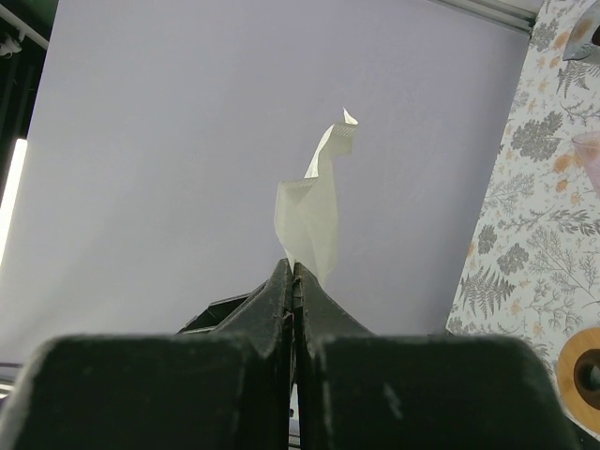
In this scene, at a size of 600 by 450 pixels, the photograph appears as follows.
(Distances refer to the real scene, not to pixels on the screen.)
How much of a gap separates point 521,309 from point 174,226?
65.5cm

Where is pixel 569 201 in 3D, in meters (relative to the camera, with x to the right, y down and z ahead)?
(0.409, -0.038, 0.548)

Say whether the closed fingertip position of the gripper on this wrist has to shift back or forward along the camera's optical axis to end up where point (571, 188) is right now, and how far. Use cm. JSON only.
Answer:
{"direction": "forward", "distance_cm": 40.2}

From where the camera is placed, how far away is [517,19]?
2.585 feet

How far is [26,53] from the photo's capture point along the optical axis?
216.9cm

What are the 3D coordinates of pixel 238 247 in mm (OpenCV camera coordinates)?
(-127, 44, 779)

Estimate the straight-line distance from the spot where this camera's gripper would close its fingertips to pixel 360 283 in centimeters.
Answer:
68.7

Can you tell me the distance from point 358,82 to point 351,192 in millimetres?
233

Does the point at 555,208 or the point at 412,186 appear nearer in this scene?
the point at 555,208

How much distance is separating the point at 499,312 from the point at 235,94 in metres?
0.650

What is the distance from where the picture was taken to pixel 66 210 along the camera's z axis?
0.738 metres

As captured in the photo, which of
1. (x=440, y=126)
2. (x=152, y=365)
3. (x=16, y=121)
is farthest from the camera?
(x=16, y=121)

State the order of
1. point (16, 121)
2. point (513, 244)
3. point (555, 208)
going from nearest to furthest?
point (555, 208), point (513, 244), point (16, 121)

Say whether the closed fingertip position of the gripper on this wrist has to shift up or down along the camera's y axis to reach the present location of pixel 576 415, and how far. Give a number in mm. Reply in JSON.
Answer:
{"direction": "down", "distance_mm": 217}

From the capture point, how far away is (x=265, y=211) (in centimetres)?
77.9

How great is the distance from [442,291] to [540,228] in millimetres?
289

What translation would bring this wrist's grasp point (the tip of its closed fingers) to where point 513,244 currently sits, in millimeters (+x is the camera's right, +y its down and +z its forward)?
(381, 14, 494)

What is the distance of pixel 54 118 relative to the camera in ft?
2.371

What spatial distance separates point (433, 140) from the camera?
80.6 centimetres

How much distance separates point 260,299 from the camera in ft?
0.335

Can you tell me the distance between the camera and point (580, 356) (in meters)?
0.457

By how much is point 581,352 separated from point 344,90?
607mm

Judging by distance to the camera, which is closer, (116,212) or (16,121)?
(116,212)

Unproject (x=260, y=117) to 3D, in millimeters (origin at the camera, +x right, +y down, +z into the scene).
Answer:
(-80, -226, 763)

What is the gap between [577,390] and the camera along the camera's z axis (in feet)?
1.485

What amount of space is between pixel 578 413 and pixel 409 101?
61.8cm
